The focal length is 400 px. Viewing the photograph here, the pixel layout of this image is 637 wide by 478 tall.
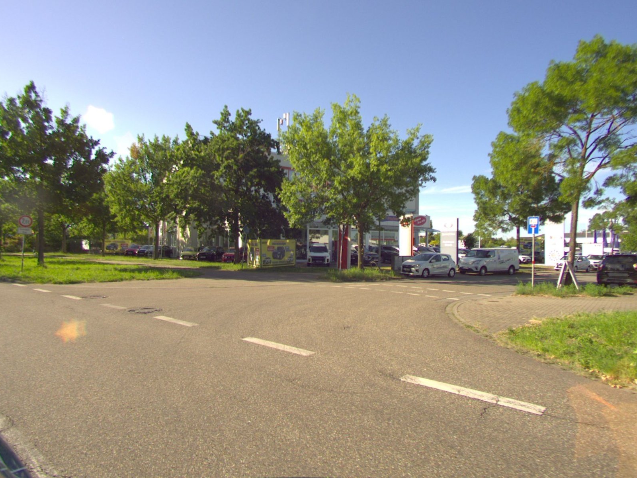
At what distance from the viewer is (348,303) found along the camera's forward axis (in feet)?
38.9

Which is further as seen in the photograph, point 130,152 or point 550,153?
point 130,152

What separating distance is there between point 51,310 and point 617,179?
16442 millimetres

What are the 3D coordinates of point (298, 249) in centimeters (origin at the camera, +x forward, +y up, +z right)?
(2795, -74, -142)

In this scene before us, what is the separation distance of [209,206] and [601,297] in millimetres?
25537

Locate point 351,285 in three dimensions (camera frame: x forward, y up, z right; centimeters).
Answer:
(1891, -215, 154)

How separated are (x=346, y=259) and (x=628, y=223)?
3126 cm

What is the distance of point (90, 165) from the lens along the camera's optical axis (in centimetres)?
2394

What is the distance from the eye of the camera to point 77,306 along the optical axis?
1006cm

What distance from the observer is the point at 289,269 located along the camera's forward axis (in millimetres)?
25035

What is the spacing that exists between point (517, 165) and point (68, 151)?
76.6ft

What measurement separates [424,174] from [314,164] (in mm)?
6085

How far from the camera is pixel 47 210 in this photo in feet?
77.2

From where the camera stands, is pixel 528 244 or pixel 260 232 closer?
pixel 260 232

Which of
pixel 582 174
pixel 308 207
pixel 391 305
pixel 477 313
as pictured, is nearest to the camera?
pixel 477 313

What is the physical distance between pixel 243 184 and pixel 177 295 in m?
17.4

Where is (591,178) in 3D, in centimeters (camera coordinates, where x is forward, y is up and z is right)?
(1338, 193, 889)

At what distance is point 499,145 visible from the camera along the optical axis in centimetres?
1695

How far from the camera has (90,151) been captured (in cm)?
2480

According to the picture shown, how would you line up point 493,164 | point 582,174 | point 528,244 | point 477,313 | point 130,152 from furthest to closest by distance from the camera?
point 528,244 → point 130,152 → point 493,164 → point 582,174 → point 477,313

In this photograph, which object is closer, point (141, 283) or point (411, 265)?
point (141, 283)

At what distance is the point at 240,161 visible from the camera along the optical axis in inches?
994

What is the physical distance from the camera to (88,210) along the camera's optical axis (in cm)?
2459
